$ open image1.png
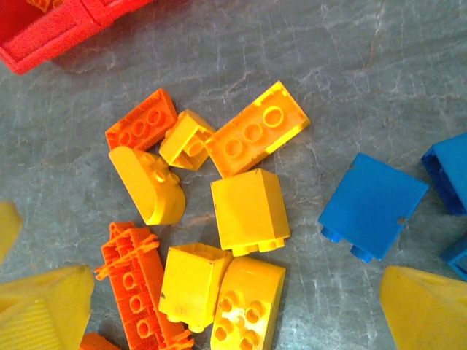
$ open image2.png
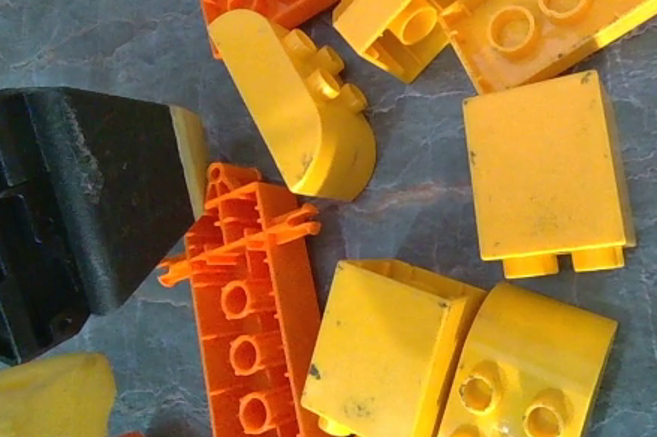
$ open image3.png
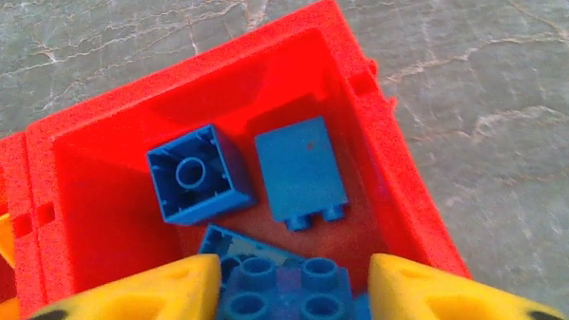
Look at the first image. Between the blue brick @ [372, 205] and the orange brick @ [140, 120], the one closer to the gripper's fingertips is the blue brick.
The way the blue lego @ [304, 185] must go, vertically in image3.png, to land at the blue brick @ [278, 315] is down.
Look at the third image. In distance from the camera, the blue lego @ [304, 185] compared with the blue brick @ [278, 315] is farther.
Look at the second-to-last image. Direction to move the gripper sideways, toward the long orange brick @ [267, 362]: left.
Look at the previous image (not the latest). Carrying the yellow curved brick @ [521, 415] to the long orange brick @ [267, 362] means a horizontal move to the left in the frame.
